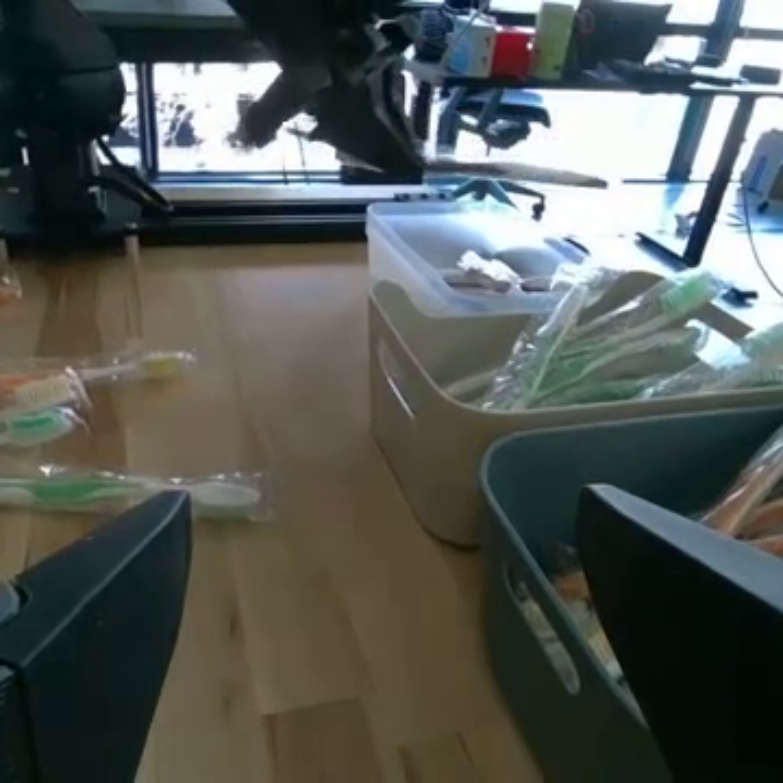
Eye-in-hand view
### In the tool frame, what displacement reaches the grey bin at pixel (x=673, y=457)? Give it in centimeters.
13.3 cm to the right, 7.4 cm down and 17.3 cm forward

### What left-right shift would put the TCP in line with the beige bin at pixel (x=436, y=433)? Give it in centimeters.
3.3 cm to the right

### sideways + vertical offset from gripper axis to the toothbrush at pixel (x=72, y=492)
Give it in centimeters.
13.4 cm to the left and 10.7 cm down

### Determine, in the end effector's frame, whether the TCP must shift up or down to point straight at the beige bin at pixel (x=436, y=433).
down

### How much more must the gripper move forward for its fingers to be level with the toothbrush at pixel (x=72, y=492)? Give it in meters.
0.201 m

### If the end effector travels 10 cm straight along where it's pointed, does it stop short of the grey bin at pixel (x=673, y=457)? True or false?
true

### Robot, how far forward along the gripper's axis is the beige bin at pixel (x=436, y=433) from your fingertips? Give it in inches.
7.1 in

